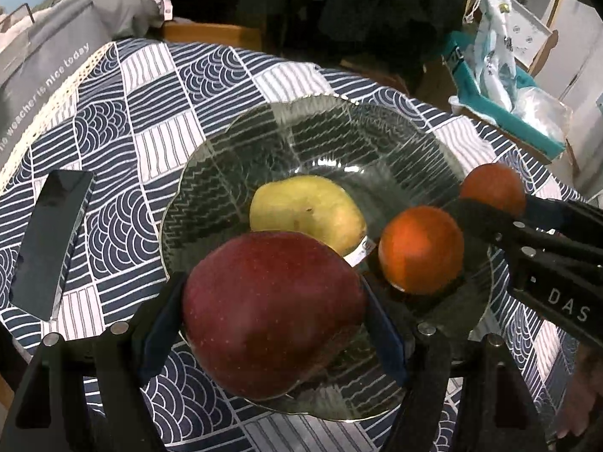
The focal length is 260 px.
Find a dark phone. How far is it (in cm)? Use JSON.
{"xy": [50, 238], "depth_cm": 18.7}
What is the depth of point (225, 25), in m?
0.596
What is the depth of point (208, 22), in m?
0.638
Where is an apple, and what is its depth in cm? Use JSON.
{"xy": [272, 305], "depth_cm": 7.6}
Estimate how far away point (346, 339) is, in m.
0.088
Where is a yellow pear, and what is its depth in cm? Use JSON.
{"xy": [310, 205], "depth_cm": 15.7}
